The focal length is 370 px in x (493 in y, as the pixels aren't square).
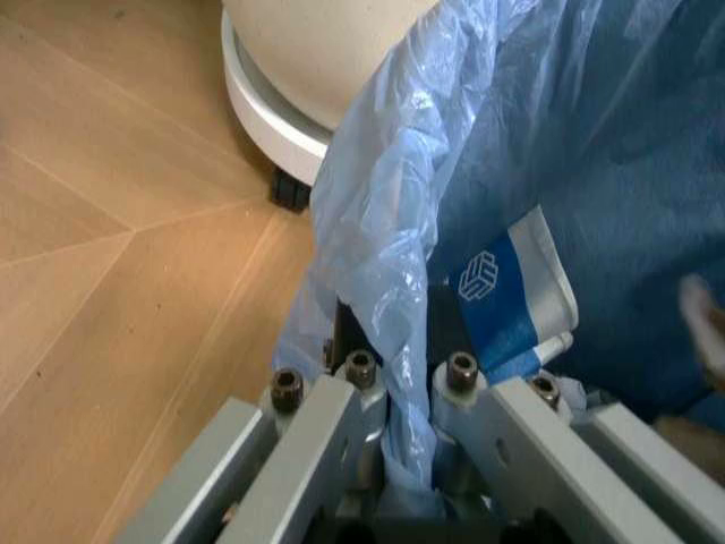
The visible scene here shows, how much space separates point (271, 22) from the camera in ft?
1.114

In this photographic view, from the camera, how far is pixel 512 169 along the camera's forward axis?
19.8 centimetres

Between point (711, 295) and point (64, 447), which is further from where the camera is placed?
point (64, 447)

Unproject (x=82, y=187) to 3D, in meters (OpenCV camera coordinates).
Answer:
(-0.351, -0.081, 0.459)

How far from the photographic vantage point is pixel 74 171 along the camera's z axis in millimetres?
465

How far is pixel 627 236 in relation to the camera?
0.193 meters

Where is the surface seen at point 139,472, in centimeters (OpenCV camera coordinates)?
(-21.4, 14.6, 35.4)

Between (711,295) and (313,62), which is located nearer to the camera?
(711,295)

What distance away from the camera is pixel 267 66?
388 millimetres

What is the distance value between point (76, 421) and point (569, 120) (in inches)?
17.96

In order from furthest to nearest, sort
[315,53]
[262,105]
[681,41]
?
[262,105]
[315,53]
[681,41]

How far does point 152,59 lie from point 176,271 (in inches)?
11.62

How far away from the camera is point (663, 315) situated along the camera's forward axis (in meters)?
0.194

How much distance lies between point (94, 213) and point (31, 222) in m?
0.065

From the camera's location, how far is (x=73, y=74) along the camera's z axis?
0.525m

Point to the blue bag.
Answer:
(385, 283)

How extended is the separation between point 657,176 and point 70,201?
1.879ft

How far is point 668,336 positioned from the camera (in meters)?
0.194
